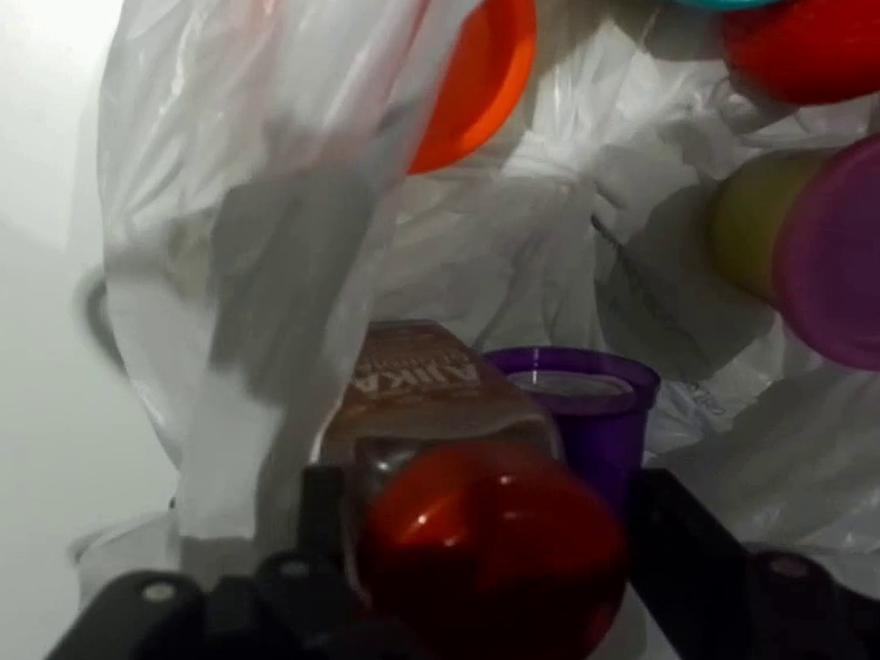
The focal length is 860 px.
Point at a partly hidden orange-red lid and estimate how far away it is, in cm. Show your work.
Position in the image: (492, 545)
Opposite edges: (397, 475), (595, 646)
Apparent span = sqrt((595 - 397)^2 + (646 - 475)^2) = 262 px
True span ≈ 4.3 cm
Distance = focal length * true span / apparent span = 860 * 4.3 / 262 = 14.1 cm
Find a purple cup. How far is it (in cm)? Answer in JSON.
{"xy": [591, 386], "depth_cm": 21.1}
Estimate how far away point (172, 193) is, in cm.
17.6
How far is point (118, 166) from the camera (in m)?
0.20
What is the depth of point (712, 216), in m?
0.23
